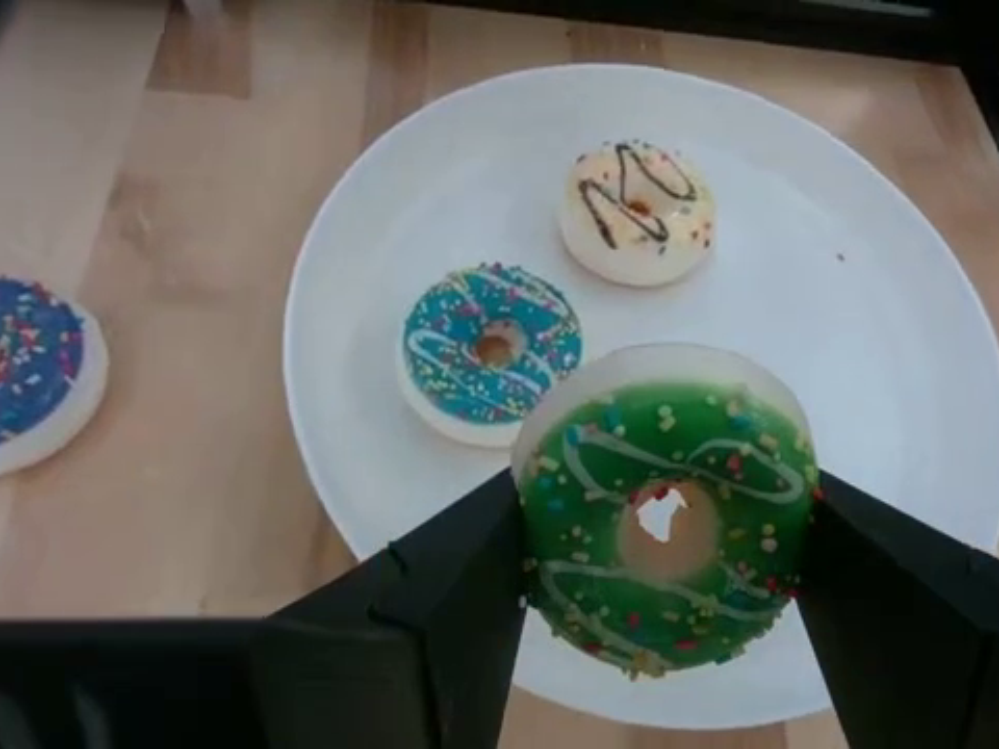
From the wrist camera, does the blue donut at (x=488, y=342) show up left or right of the gripper?
Left.
What's the z-distance of the blue donut at (x=488, y=342) from the camera?
17.1 cm.
How far apart are the jaw tips and the cream donut at (x=639, y=204)?
11.7 cm.
